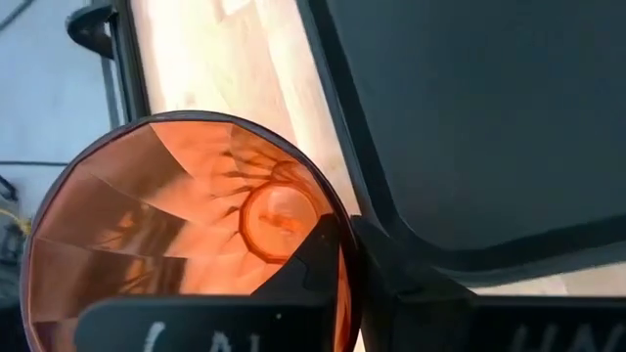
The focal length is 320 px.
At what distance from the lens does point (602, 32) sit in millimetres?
198

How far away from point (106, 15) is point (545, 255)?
1.648ft

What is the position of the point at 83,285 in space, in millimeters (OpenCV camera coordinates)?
(-85, 39, 115)

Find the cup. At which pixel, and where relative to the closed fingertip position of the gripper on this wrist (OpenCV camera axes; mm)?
(186, 230), offset (-67, 3, 30)

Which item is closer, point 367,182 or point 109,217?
point 109,217

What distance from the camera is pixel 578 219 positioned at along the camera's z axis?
0.629 feet

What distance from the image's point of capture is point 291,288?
60 millimetres

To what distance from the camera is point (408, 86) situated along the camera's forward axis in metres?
0.24

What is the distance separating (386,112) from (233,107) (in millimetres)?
153

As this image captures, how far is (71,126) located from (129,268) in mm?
2592

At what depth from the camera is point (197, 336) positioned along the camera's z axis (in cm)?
3.6

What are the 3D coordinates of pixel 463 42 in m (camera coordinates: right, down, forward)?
(0.108, -0.101, 0.231)

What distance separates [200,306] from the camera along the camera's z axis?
35 millimetres

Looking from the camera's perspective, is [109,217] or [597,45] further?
[597,45]

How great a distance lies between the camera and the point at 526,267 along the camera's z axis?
19.4 centimetres

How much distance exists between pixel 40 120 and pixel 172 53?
268.1cm

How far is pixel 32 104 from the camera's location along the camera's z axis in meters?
2.35

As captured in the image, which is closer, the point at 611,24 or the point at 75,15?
the point at 611,24
